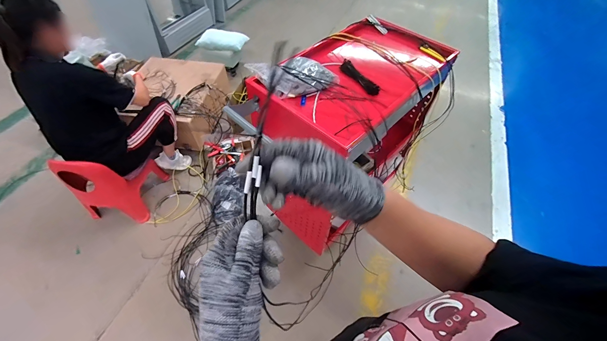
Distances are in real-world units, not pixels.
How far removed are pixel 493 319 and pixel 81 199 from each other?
1733mm

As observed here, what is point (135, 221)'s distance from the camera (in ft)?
4.83

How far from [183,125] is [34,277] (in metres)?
1.04

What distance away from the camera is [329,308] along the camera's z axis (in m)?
1.32

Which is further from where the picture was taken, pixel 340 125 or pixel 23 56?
pixel 23 56

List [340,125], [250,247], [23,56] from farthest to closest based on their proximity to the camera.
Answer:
[23,56]
[340,125]
[250,247]

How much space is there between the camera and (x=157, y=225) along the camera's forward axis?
1471 mm

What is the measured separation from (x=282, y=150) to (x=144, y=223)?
1490 millimetres

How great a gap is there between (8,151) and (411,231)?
2460mm

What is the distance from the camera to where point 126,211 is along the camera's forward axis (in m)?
1.44

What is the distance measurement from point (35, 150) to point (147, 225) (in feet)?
3.58

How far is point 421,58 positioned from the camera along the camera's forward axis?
103.9cm

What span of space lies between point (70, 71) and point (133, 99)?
0.24 metres

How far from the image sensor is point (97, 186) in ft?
4.39

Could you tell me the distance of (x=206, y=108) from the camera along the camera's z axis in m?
1.70

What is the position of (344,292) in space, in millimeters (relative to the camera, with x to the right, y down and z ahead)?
(203, 606, 1315)

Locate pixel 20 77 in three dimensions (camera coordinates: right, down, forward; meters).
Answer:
(-1.117, -0.366, 1.046)

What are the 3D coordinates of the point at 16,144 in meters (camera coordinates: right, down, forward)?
(-1.871, -0.167, 1.723)

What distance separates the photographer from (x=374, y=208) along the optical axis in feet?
0.92

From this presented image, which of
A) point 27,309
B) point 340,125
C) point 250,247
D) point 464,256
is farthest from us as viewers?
point 27,309

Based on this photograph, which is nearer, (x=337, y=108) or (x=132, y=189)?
(x=337, y=108)

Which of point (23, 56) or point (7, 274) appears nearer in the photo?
point (23, 56)

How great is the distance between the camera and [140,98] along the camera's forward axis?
1285 mm
